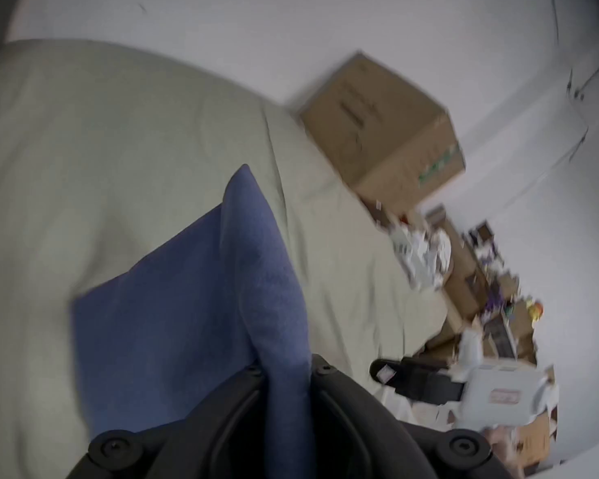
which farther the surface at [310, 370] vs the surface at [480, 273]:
the surface at [480, 273]
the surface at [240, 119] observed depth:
61.8 centimeters
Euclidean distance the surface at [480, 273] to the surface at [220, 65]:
223.0 centimeters
